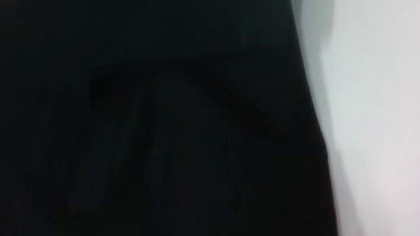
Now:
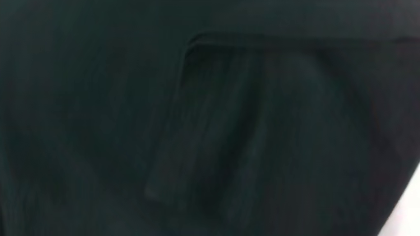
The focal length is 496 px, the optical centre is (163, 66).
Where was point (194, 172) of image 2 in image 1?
[107, 181]
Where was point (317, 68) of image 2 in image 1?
[192, 78]
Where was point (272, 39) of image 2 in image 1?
[157, 60]
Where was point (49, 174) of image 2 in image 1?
out of view
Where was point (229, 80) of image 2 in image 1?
[128, 99]
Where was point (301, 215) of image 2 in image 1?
[191, 202]
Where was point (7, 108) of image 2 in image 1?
out of view
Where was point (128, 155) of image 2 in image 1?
[54, 176]
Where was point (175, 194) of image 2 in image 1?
[94, 202]
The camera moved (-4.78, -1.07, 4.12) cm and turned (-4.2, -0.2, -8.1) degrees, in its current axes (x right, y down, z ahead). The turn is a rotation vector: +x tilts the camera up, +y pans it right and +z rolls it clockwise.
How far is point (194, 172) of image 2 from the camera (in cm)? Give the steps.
In image 1: (107, 181)
Lens distortion: small
With the camera's turn undone = (107, 181) rotated by (4.2, 0.2, 8.1) degrees = (97, 135)
Parallax in x = 97 − 194 = -97 px
Pixels from centre = 97 − 163 = -66 px
Depth = (focal length × move right − pixels from centre × move ahead) / parallax = (496 × (-4.78) − (-66) × 4.12) / (-97) = (-2370.88 − (-271.92)) / (-97) = -2098.96 / (-97) = 21.6 cm
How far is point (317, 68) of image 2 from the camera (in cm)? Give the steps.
In image 1: (192, 78)
Lens distortion: small
With the camera's turn undone = (192, 78) rotated by (4.2, 0.2, 8.1) degrees = (194, 46)
Parallax in x = 194 − 317 = -123 px
Pixels from centre = 194 − 163 = 31 px
Depth = (focal length × move right − pixels from centre × move ahead) / parallax = (496 × (-4.78) − 31 × 4.12) / (-123) = (-2370.88 − 127.72) / (-123) = -2498.6 / (-123) = 20.3 cm
